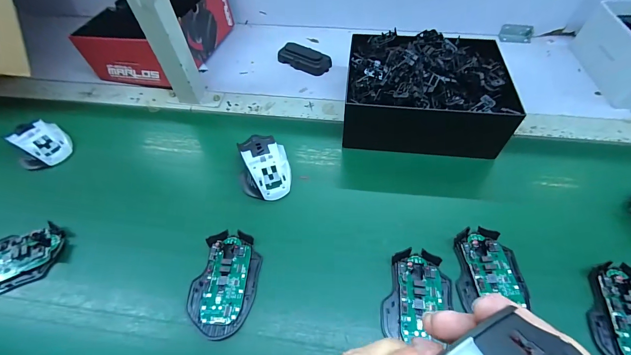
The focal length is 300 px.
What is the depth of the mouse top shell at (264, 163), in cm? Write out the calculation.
Opposite edges: (266, 135), (266, 201)
Actual span ~ 9.5 cm
Apparent span = 201 - 135 = 66 px
Distance from the camera = focal length * actual span / apparent span = 300 * 9.5 / 66 = 43.2 cm
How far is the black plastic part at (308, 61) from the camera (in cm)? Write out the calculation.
Opposite edges: (278, 50), (330, 68)
Actual span ~ 10.7 cm
Apparent span = sqrt((330 - 278)**2 + (68 - 50)**2) = 55 px
Distance from the camera = focal length * actual span / apparent span = 300 * 10.7 / 55 = 58.4 cm
